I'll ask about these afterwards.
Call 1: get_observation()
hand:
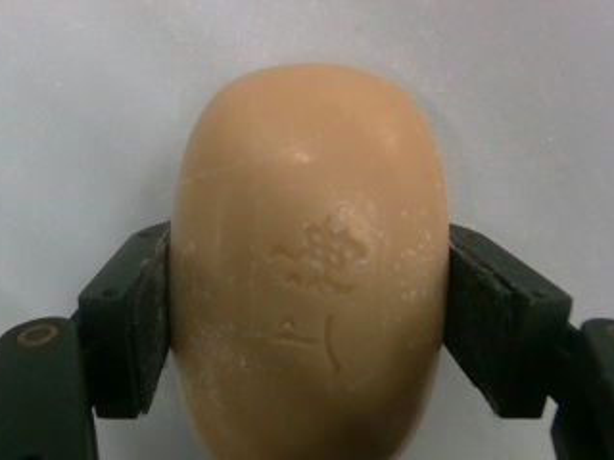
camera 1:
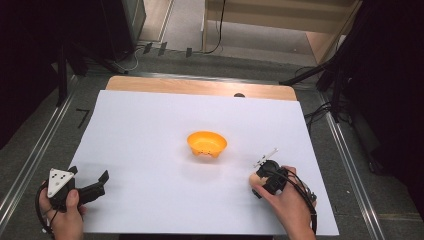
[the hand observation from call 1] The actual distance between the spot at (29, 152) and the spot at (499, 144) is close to 4.4 in.
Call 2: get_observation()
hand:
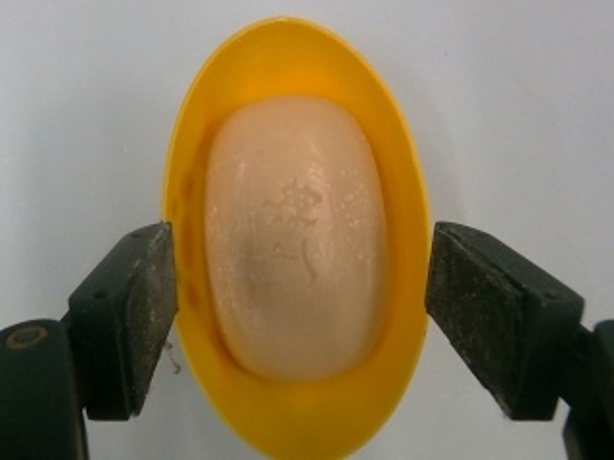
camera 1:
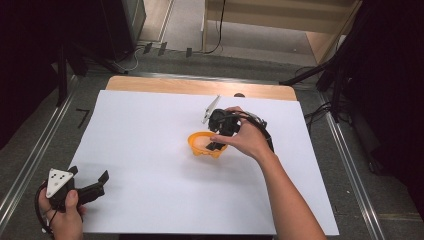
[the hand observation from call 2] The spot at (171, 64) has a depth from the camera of 6.9 in.
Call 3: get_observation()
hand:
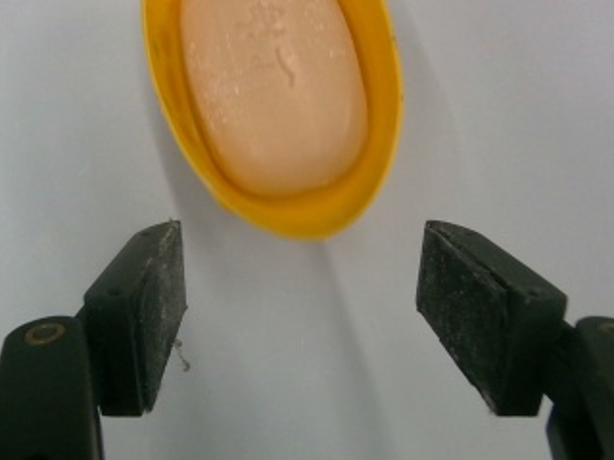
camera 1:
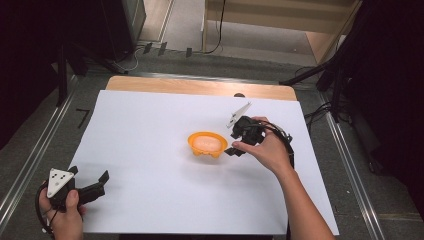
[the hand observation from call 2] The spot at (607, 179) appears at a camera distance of 7.2 in.
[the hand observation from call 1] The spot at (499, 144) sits 4.1 in from the camera.
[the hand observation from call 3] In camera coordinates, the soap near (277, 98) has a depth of 5.3 in.
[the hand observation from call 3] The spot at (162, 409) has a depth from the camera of 6.3 in.
